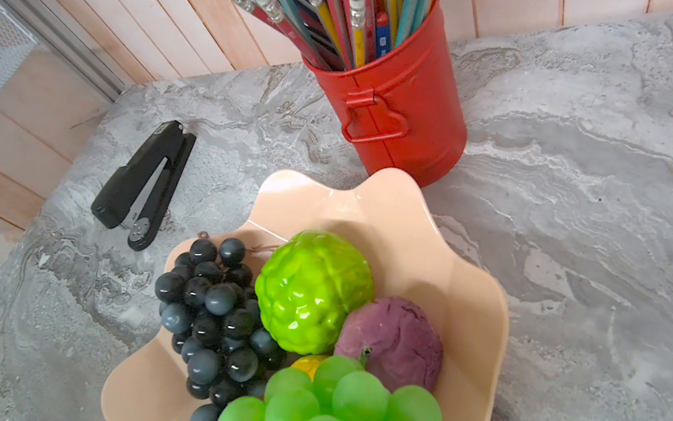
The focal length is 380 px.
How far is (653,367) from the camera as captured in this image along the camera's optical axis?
186 mm

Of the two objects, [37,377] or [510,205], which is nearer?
[510,205]

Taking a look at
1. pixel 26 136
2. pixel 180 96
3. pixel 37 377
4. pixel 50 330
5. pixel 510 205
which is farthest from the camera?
pixel 26 136

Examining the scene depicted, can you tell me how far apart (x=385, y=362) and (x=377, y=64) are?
0.505ft

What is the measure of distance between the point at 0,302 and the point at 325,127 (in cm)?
47.9

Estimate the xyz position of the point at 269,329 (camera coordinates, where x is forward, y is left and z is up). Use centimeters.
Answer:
(22.7, 4.0, -6.7)

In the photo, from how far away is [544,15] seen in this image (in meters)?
0.362

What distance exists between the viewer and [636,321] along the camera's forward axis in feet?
0.656

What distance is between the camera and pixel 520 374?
0.692ft

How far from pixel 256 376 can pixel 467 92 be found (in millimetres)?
276

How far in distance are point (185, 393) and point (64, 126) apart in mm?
603

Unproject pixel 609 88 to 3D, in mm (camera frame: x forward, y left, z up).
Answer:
(283, -204, 84)

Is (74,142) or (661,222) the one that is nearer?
(661,222)

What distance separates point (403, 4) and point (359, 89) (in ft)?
0.164

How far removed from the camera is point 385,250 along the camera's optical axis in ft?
0.837

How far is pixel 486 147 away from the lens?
0.303 meters

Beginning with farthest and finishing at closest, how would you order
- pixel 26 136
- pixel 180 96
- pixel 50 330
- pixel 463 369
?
pixel 26 136, pixel 180 96, pixel 50 330, pixel 463 369

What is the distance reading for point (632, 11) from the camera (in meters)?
0.333

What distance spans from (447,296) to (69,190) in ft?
1.942

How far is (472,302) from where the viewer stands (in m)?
0.188

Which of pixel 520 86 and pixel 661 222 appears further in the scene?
pixel 520 86

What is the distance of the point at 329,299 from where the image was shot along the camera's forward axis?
0.212 metres

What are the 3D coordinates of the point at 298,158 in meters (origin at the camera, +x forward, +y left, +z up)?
(0.397, 0.038, 0.048)
